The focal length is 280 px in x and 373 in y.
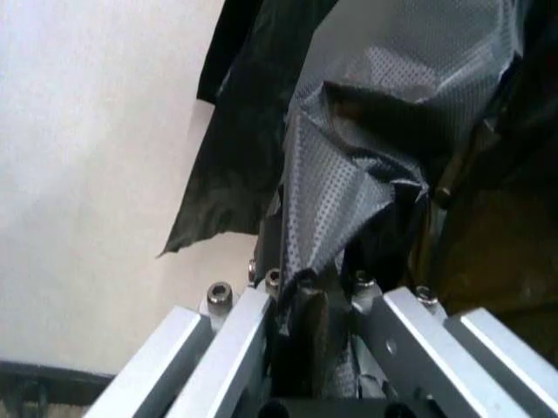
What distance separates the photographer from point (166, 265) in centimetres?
37.3

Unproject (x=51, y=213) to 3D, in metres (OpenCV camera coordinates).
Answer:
(-0.256, 0.003, 0.313)

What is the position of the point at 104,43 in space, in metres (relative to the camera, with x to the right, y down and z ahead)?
(-0.165, -0.118, 0.263)

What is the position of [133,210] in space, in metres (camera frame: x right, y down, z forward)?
(-0.173, 0.000, 0.334)

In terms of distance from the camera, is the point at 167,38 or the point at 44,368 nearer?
the point at 167,38

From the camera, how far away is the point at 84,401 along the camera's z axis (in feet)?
1.355

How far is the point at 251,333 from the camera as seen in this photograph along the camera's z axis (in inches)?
2.95

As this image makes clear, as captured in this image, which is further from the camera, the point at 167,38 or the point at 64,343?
the point at 64,343

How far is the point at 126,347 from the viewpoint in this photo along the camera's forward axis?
0.409 metres

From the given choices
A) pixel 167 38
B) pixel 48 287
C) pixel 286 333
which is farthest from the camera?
pixel 48 287

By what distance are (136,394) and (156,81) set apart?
0.276 m

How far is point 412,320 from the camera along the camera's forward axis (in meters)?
0.073

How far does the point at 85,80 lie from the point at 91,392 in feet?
1.124

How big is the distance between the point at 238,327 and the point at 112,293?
36.6 centimetres

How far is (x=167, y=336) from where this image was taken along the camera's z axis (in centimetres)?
7.4

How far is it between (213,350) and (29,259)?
380mm

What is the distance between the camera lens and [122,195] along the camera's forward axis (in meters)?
0.323

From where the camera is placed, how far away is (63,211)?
31.5 centimetres

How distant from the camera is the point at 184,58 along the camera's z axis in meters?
0.283

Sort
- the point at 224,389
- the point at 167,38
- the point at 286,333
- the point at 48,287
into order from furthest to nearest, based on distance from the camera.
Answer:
the point at 48,287 > the point at 167,38 > the point at 286,333 > the point at 224,389

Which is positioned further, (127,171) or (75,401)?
(75,401)

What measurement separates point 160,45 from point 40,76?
0.371 ft
